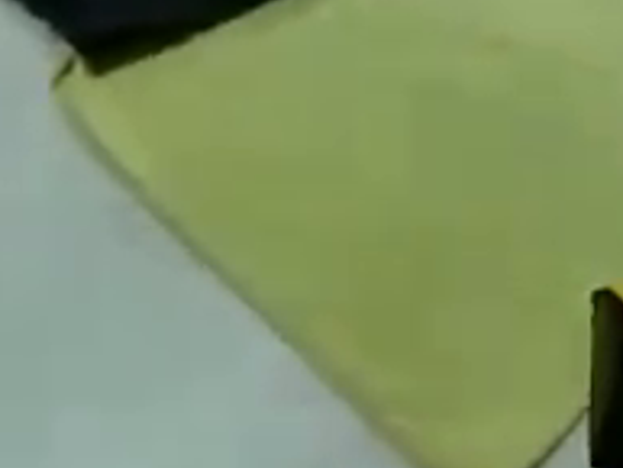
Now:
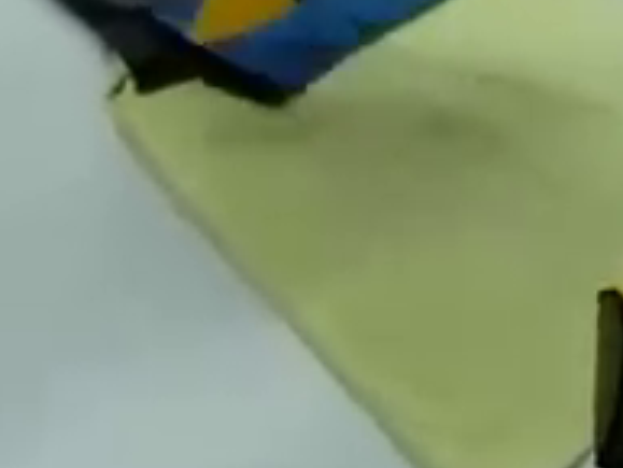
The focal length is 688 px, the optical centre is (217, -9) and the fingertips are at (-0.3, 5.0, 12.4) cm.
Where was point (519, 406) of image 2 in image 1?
[499, 381]
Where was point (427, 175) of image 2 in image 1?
[389, 143]
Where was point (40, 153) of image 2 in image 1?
out of view
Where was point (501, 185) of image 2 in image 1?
[465, 149]
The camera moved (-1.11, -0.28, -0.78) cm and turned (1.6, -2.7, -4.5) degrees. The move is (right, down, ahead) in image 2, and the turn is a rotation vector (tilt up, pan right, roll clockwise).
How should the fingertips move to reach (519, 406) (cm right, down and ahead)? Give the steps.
Same point in image 1: (499, 381)
Lens distortion: too large to triangulate
Depth by eye ≈ 17.8 cm
Right of the camera ≈ 9.8 cm
Down from the camera ≈ 13.5 cm
Offset = (right, down, depth) - fingertips = (9.8, 13.5, 17.8) - (-0.3, 5.0, 12.4) = (10.1, 8.5, 5.4) cm
Is that point where the fingertips would close? no
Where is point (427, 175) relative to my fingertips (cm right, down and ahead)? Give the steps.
Same point in image 1: (389, 143)
Lens distortion: too large to triangulate
Depth by eye ≈ 27.5 cm
Right of the camera ≈ 8.9 cm
Down from the camera ≈ 7.8 cm
Offset = (right, down, depth) - fingertips = (8.9, 7.8, 27.5) - (-0.3, 5.0, 12.4) = (9.2, 2.8, 15.1) cm
Is that point where the fingertips would close? no
